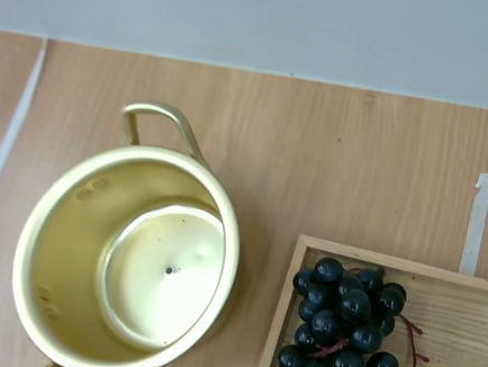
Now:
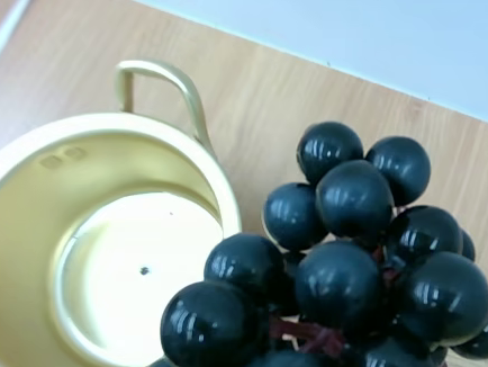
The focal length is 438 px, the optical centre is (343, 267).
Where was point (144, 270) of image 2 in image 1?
[168, 270]
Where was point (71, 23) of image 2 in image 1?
[78, 79]
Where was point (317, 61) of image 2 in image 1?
[282, 74]
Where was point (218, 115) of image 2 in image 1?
[208, 134]
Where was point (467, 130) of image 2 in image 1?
[415, 109]
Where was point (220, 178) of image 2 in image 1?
[214, 183]
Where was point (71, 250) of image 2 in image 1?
[109, 261]
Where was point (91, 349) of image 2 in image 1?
[138, 338]
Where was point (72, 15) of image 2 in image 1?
[78, 73]
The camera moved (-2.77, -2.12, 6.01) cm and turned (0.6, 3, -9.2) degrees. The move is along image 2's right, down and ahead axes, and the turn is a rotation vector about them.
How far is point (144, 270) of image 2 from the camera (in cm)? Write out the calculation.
Match in image 1: (168, 270)
Lens distortion: small
With the camera's turn undone = (168, 270) rotated by (-0.6, -3, 9.2) degrees = (142, 244)
Shift in y = 244 - 270 = -26 px
Pixels from centre = 244 - 267 = -23 px
Depth = (focal length * move down - pixels from centre * move ahead) / shift = (438 * (-2.12) - (-23) * 6.01) / (-26) = (-928.56 - (-138.23)) / (-26) = -790.33 / (-26) = 30.4 cm
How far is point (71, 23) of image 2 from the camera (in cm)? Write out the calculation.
Match in image 1: (78, 79)
Lens distortion: small
With the camera's turn undone = (78, 79) rotated by (-0.6, -3, 9.2) degrees = (82, 36)
Shift in y = 36 - 23 = 13 px
Pixels from centre = 36 - 267 = -231 px
Depth = (focal length * move down - pixels from centre * move ahead) / shift = (438 * (-2.12) - (-231) * 6.01) / 13 = (-928.56 - (-1388.31)) / 13 = 459.75 / 13 = 35.4 cm
